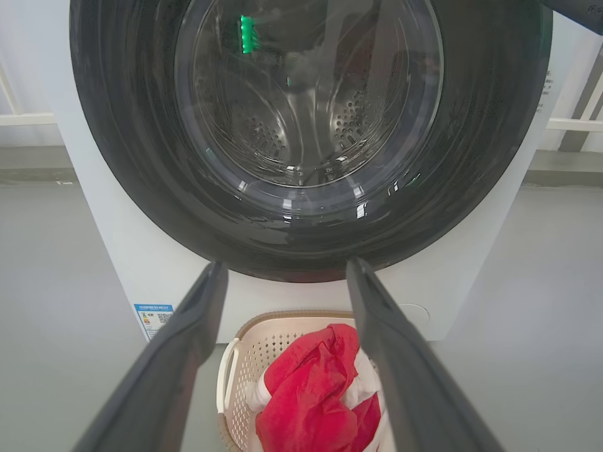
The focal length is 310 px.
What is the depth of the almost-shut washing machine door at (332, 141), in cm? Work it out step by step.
True size ~ 47.3 cm
Edge pixels: (95, 141), (522, 141)
Size in the image = 522 - 95 = 427 px
Distance from the camera = focal length * true size / size in the image = 310 * 47.3 / 427 = 34.3 cm
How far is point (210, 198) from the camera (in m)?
0.404
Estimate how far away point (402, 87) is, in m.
0.347
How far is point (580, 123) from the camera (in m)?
1.237
